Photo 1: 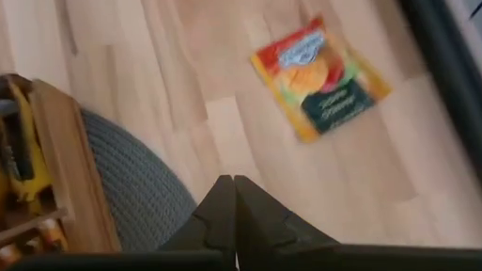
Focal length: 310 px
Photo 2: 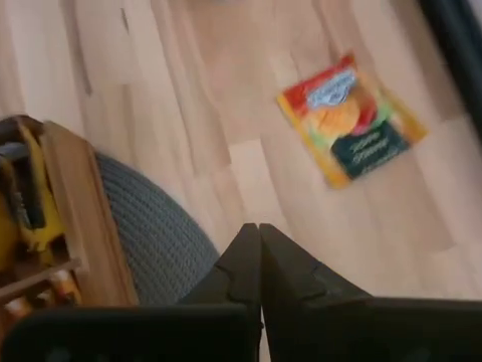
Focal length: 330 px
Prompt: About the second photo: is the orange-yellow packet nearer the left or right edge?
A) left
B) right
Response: B) right

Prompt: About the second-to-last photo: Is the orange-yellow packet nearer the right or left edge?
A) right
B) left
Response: A) right

